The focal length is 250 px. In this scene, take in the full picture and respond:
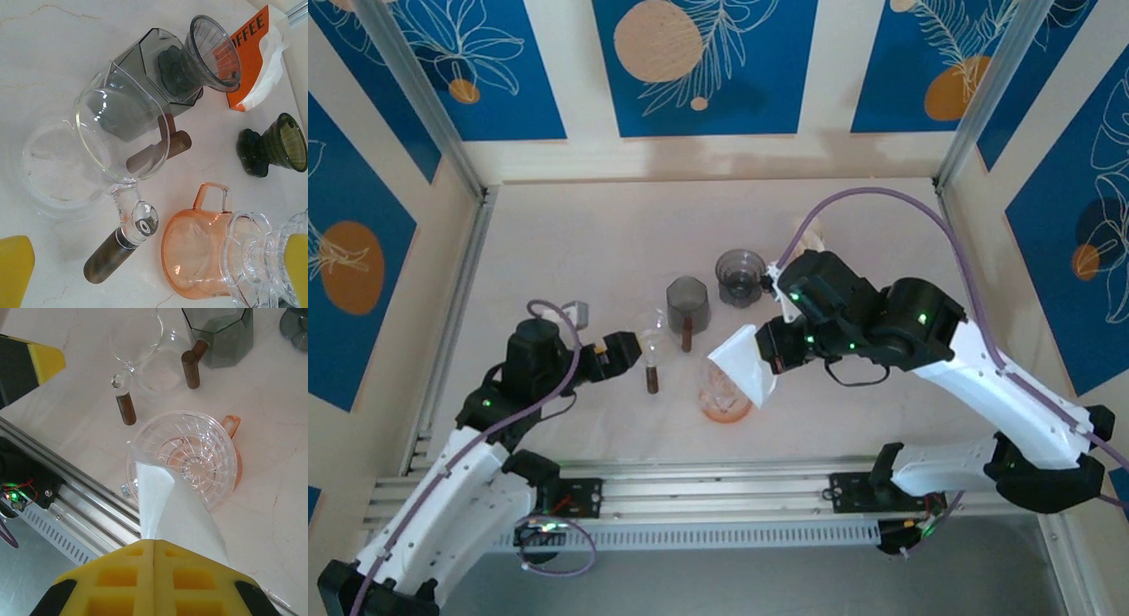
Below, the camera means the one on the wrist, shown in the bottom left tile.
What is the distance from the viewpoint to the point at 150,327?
439mm

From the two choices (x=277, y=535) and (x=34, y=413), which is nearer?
(x=277, y=535)

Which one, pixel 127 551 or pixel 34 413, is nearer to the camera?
pixel 127 551

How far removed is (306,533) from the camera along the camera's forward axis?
1.094 ft

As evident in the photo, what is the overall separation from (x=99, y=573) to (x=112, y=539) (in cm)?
38.2

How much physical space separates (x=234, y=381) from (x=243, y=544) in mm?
242

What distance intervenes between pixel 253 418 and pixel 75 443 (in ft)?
1.029

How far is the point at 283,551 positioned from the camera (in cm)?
34.1

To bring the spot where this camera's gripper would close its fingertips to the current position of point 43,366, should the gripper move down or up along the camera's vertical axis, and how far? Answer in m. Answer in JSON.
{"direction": "up", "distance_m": 0.121}

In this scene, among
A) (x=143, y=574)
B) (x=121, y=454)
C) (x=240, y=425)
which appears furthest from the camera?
(x=121, y=454)

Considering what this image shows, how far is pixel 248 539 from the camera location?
0.358m

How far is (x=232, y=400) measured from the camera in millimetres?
381

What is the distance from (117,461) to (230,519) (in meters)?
0.208

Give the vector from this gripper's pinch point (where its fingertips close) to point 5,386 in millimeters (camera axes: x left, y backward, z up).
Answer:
(129, -121, 100)

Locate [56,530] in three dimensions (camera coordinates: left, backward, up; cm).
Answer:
(18.5, -47.2, -13.0)

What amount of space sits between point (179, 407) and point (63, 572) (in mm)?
362

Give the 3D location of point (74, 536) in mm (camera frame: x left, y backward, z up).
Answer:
(145, -457, -136)

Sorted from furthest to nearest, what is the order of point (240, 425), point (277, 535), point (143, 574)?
point (240, 425), point (277, 535), point (143, 574)

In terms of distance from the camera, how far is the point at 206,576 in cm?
7.0

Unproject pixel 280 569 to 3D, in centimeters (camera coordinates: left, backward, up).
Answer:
(-17.2, -34.0, -14.5)

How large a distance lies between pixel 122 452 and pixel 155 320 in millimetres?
238

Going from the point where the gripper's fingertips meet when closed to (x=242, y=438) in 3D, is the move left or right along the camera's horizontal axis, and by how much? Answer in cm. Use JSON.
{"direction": "right", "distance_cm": 12.9}

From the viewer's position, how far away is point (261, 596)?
0.057 meters

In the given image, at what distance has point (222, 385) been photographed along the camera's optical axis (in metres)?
0.388

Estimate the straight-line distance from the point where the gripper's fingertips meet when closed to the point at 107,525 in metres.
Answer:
0.361

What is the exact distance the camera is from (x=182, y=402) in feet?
1.339

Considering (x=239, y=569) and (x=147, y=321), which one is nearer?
(x=239, y=569)
